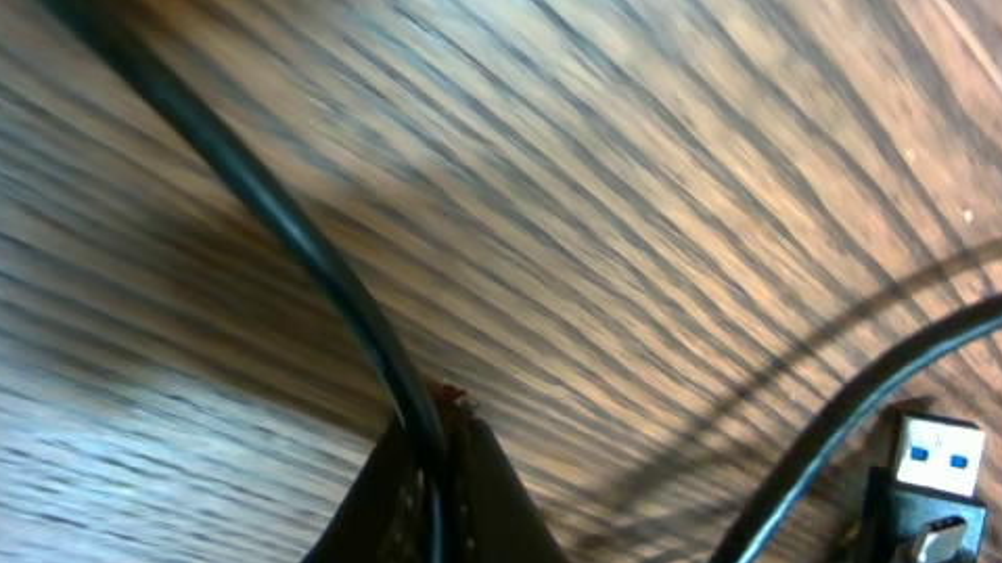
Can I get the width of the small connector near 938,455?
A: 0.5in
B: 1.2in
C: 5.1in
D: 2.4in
A
